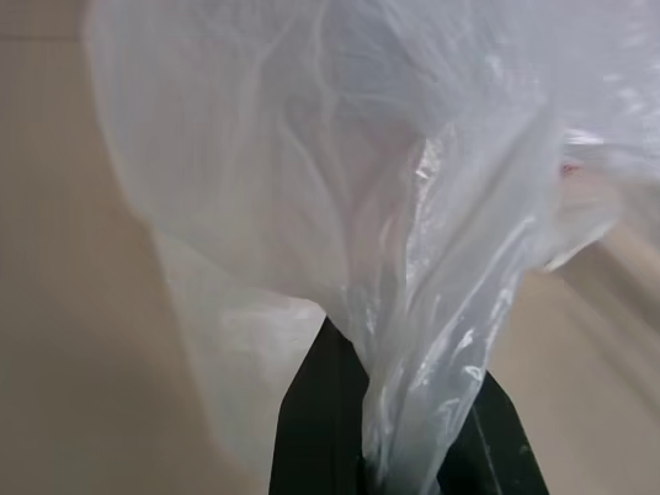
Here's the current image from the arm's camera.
Depth check: which is nearer the camera, the spot at (418, 350) or the spot at (613, 336)?
Answer: spot at (418, 350)
Please give distance of the spot at (305, 366) from the spot at (457, 440). [centimetres] Just the number.
Answer: 2.3
What's the range from the camera to the spot at (486, 393) in centimetres? Just the number.
Answer: 6.2
I'd like the distance from the camera to the spot at (457, 440). [centimetres] Just the number.
Answer: 5.8
